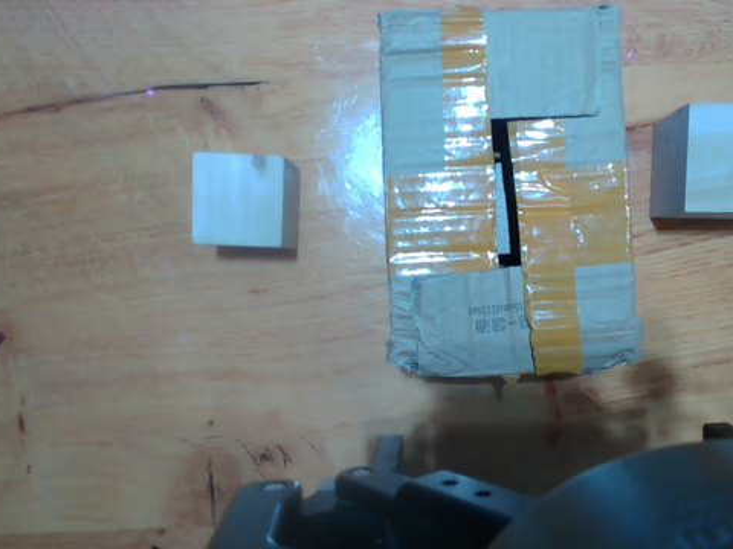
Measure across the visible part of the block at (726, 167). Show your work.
Real size ≈ 6.0 cm
Endpoints: (726, 104), (726, 218)
Apparent size = 218 - 104 = 114 px
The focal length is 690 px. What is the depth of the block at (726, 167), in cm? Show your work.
Distance from the camera = focal length × real size / apparent size = 690 × 6.0 / 114 = 36.3 cm
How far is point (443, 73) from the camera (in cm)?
30.8
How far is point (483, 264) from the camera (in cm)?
31.0
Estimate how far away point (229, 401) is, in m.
0.426
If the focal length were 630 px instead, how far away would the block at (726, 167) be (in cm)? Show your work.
Distance from the camera = focal length × real size / apparent size = 630 × 6.0 / 114 = 33.2 cm
